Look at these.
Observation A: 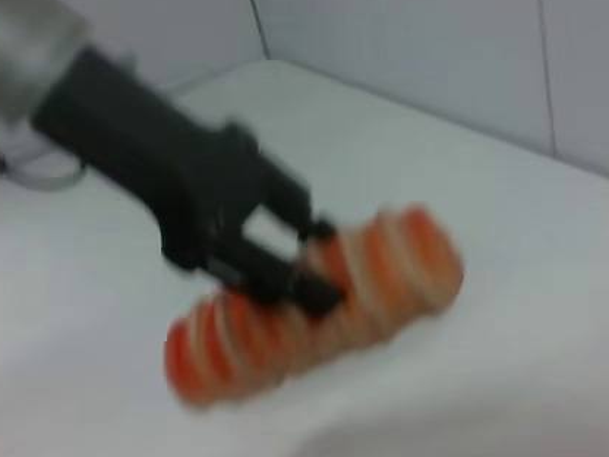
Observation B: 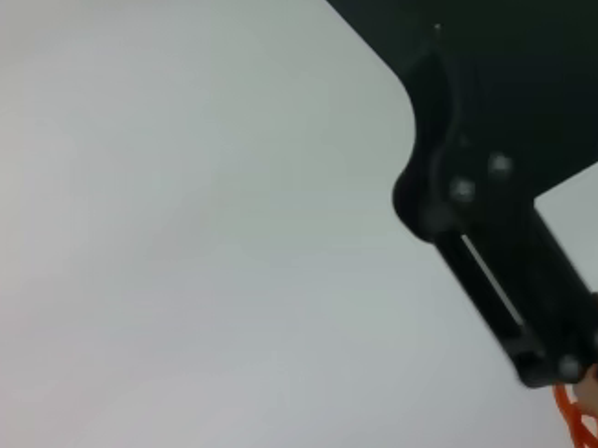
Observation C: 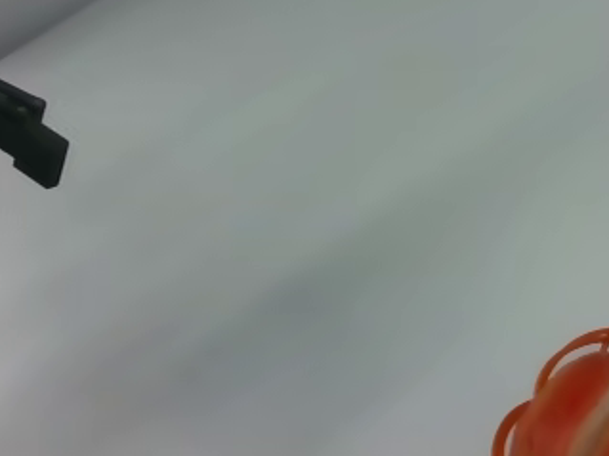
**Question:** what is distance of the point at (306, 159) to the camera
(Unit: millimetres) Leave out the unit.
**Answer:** 601

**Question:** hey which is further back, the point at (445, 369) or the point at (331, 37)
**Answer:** point at (331, 37)

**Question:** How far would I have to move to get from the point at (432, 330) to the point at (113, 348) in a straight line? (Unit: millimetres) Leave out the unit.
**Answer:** 163

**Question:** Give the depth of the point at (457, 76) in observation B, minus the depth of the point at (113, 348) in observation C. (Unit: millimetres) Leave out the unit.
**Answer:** -337

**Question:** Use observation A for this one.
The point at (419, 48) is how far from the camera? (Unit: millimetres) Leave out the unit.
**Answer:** 722

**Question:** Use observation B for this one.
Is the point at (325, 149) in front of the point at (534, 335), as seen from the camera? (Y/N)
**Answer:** N

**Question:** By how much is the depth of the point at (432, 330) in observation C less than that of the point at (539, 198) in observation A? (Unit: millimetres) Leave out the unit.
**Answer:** 138

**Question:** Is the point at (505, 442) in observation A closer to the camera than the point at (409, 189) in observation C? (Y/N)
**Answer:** Y

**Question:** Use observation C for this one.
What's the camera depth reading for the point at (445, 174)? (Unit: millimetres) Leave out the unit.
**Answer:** 539

